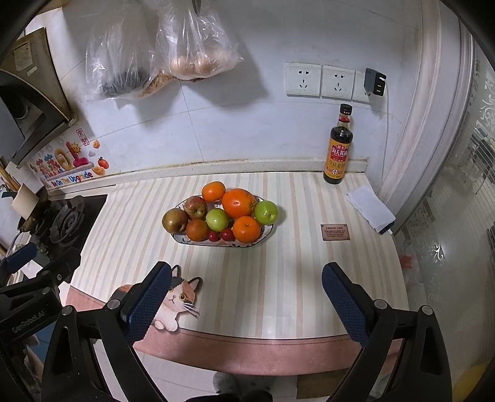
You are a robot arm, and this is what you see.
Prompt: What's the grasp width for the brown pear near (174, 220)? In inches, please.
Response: 2.4 inches.

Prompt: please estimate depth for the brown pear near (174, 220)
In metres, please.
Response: 0.417 metres.

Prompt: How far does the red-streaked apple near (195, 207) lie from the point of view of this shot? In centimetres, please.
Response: 45.4 centimetres.

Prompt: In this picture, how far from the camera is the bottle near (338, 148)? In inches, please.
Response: 17.1 inches.

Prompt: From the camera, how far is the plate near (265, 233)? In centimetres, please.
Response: 43.1 centimetres.

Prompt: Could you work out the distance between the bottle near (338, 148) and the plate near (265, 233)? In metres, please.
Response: 0.287 metres.

